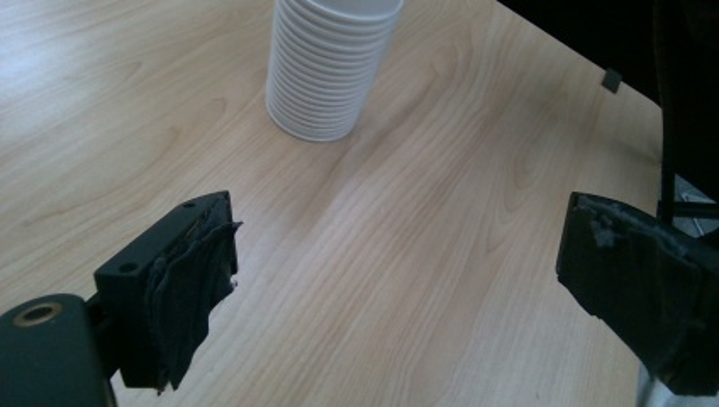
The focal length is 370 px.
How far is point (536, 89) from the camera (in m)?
0.394
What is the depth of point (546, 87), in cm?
40.0
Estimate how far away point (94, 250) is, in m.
0.195
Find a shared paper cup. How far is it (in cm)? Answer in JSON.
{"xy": [331, 33], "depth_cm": 19.9}
